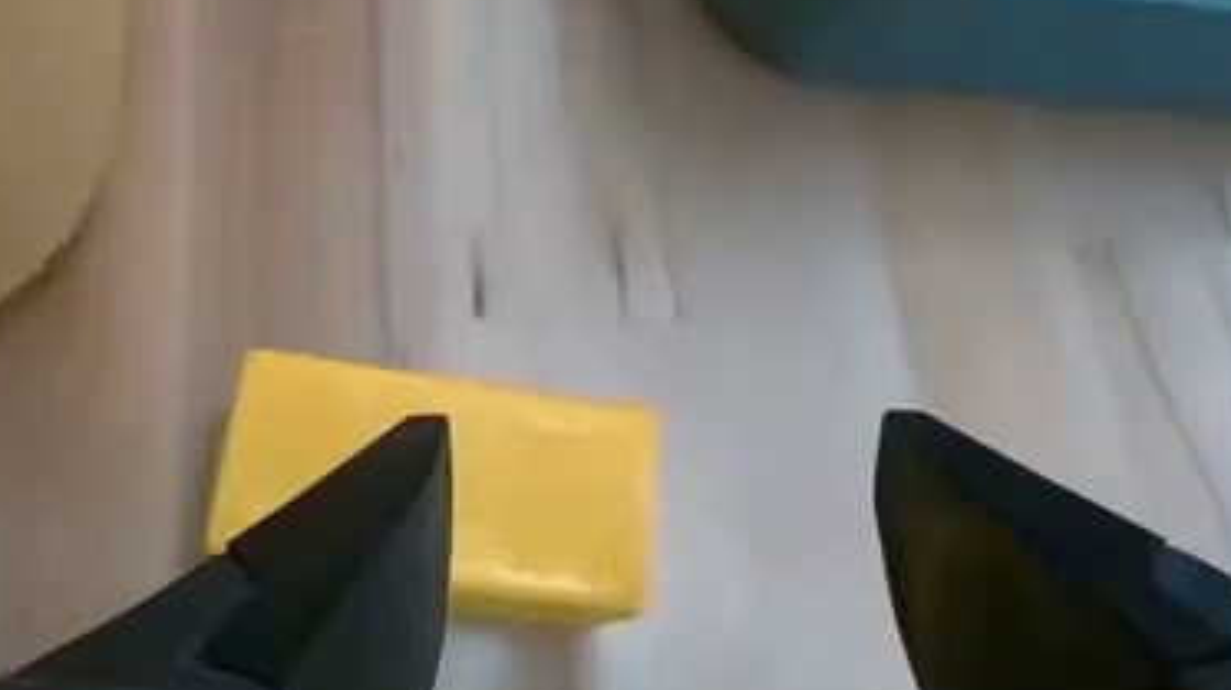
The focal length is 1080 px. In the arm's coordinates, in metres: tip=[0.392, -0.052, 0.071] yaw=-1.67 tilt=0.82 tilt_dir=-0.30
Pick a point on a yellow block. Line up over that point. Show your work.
Yellow block: at (556, 503)
Going straight down, the gripper lands at: (566, 555)
Gap right in the image ≈ -0.002 m
Gap up in the image ≈ 0.007 m
Image right, in the arm's axes = (cos(yaw), sin(yaw)) = (cos(-1.67), sin(-1.67)) = (-0.099, -0.995)
Image up, in the arm's axes = (-sin(yaw), cos(yaw)) = (0.995, -0.099)
Move = gap right × image right + gap up × image up = -0.002 × (-0.099, -0.995) + 0.007 × (0.995, -0.099) = (0.007, 0.001) m
New position = tip + move = (0.392, -0.052) + (0.007, 0.001) = (0.399, -0.051) m
Length of the move = √(0.007² + 0.001²) = 0.007 m
Already lined up (within 0.02 m)? 0.007 < 0.02, so yes
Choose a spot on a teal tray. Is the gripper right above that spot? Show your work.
Teal tray: at (1067, 14)
Going straight down, the gripper lands at: (566, 555)
Gap right in the image ≈ 0.084 m
Gap up in the image ≈ 0.092 m
Image right, in the arm's axes = (cos(yaw), sin(yaw)) = (cos(-1.67), sin(-1.67)) = (-0.099, -0.995)
Image up, in the arm's axes = (-sin(yaw), cos(yaw)) = (0.995, -0.099)
Move = gap right × image right + gap up × image up = 0.084 × (-0.099, -0.995) + 0.092 × (0.995, -0.099) = (0.083, -0.093) m
New position = tip + move = (0.392, -0.052) + (0.083, -0.093) = (0.475, -0.145) m
Length of the move = √(0.083² + (-0.093)²) = 0.125 m
Lined up (within 0.02 m)? 0.125 ≥ 0.02, so no
